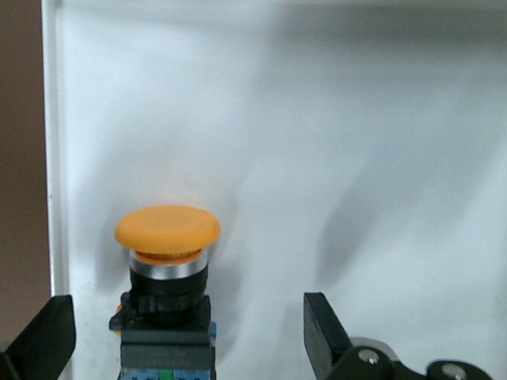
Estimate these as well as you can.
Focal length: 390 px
- the button at column 167, row 294 lateral offset: left: 0.9 cm
- the button at column 167, row 294 camera range: 16.4 cm
